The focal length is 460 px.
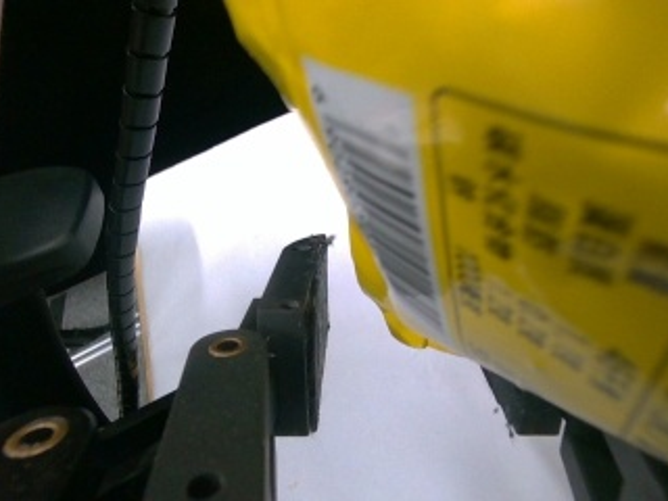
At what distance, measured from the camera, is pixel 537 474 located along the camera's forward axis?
14.6 cm

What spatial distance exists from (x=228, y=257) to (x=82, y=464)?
0.209 meters

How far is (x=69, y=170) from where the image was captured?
0.818 feet

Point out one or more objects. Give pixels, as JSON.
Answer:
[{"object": "bag", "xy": [589, 178]}]

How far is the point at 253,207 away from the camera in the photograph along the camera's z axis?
29.0cm

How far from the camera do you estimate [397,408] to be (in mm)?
177

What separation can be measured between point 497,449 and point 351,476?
0.175ft

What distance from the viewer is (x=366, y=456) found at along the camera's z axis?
0.553ft

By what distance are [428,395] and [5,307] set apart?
210mm

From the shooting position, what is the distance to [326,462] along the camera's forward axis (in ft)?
0.564

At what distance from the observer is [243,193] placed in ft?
0.997

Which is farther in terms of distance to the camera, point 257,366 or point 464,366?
point 464,366

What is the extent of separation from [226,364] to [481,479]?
0.120 metres

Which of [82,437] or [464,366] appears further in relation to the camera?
[464,366]

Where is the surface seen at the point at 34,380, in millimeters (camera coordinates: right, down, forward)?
(-171, 75, 270)

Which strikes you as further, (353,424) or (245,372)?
(353,424)

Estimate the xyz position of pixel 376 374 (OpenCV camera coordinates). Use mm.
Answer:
(18, 52, 189)

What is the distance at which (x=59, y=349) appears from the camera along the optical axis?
0.909ft
